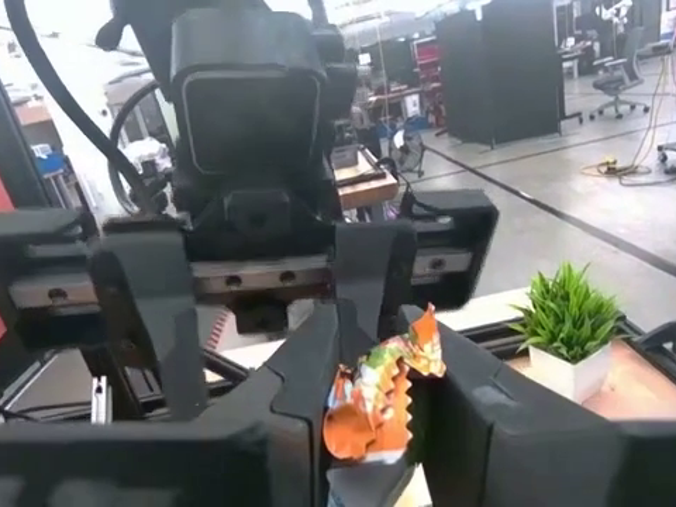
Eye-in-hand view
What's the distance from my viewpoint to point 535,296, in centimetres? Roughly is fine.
54 cm

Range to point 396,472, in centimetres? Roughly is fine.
8 cm

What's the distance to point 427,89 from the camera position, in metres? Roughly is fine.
5.07 m

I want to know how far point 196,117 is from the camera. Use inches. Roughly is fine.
6 in

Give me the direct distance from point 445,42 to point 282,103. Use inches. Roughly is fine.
210 in

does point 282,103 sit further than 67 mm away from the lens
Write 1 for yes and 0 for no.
1

